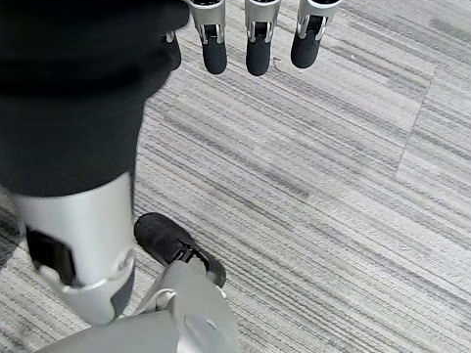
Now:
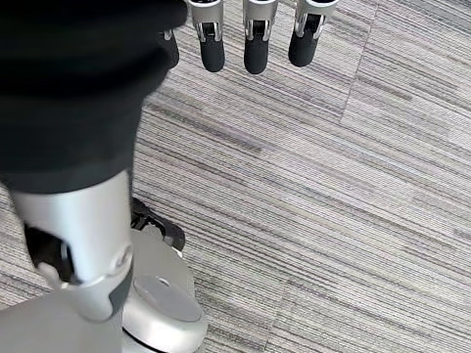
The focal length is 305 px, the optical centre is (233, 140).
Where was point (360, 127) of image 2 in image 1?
[416, 184]
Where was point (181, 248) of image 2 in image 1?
[222, 287]
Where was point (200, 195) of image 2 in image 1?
[244, 233]
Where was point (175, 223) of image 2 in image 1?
[218, 259]
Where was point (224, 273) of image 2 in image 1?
[262, 320]
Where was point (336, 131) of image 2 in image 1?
[389, 185]
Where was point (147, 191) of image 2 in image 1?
[194, 222]
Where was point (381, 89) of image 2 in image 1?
[440, 146]
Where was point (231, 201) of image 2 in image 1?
[275, 245]
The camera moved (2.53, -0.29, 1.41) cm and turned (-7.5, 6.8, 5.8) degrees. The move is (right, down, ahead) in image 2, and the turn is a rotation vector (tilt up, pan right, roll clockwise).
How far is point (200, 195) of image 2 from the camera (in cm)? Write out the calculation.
Match in image 1: (244, 233)
Lens distortion: small
Corrected for the turn = (244, 233) rotated by (7.5, -6.8, -5.8) degrees = (215, 191)
Parallax in x = 215 - 200 = 15 px
Pixels from centre = 215 - 233 = -18 px
Depth = (focal length * move right - pixels from centre * move ahead) / parallax = (305 * 2.53 - (-18) * 1.41) / 15 = (771.65 - (-25.38)) / 15 = 797.03 / 15 = 53.1 cm
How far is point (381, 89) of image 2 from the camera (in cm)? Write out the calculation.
Match in image 1: (440, 146)
Lens distortion: small
Corrected for the turn = (440, 146) rotated by (7.5, -6.8, -5.8) degrees = (390, 89)
Parallax in x = 390 - 381 = 9 px, too small to triangulate
Depth: about 62.1 cm
